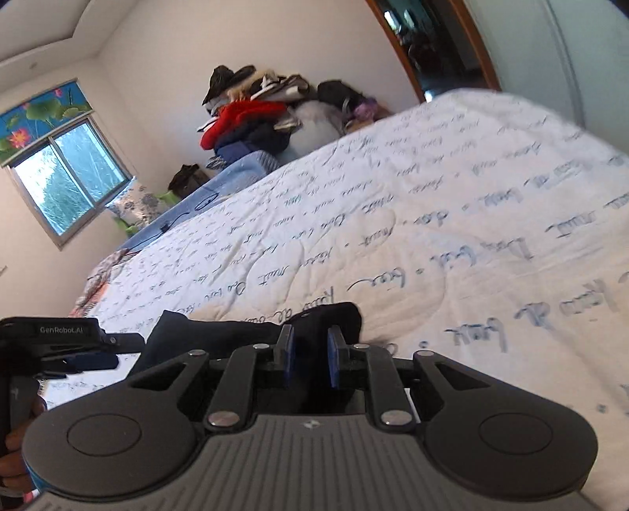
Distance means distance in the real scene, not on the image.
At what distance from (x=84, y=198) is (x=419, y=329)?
2946mm

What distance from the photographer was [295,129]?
191.8 cm

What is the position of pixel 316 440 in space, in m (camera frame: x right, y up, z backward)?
(0.001, -0.034, -0.050)

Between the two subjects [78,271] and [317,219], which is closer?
[317,219]

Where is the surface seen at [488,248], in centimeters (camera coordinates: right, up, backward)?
(13.2, 1.2, -19.0)

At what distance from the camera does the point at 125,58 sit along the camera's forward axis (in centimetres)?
204.3

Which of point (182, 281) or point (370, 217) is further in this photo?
point (182, 281)

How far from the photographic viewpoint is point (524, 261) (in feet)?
0.531

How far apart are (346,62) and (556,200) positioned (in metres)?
2.376

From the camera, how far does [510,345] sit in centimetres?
13.2

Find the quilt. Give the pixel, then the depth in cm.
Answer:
[432,236], 23.7 cm

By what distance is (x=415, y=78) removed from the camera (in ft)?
6.344

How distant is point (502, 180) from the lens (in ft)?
0.764

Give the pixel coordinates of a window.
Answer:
[67, 177]

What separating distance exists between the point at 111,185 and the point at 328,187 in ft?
9.337

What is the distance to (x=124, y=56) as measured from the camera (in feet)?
6.654

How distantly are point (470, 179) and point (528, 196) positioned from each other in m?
0.076

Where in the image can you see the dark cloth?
(220, 334)

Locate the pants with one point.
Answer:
(337,318)

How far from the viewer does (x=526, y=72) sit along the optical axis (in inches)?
26.35

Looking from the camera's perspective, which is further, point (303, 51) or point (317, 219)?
point (303, 51)
